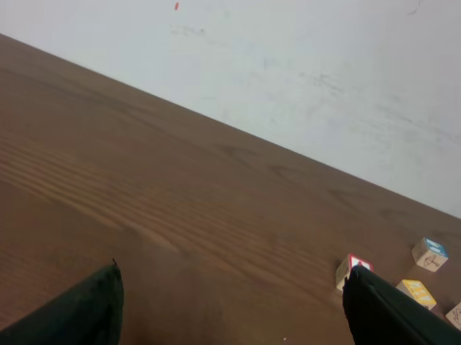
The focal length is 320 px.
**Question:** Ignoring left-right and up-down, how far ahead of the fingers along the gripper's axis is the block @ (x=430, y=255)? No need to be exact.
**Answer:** 0.27 m

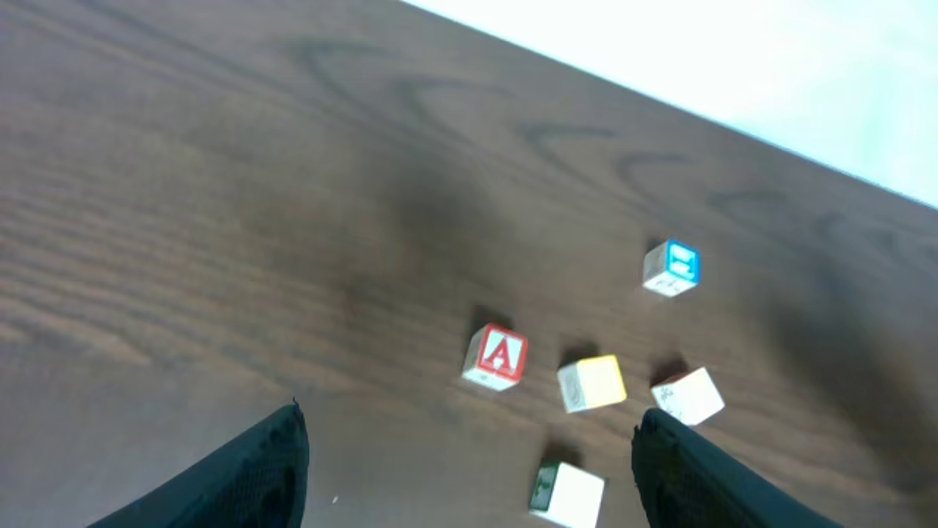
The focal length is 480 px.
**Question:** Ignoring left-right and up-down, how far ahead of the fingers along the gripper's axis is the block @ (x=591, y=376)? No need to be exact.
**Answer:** 0.17 m

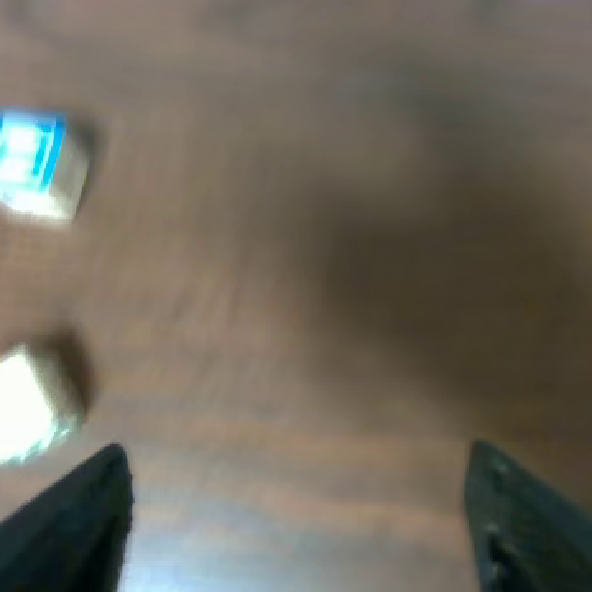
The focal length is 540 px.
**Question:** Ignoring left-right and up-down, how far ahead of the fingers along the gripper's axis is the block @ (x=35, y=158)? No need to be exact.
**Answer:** 0.15 m

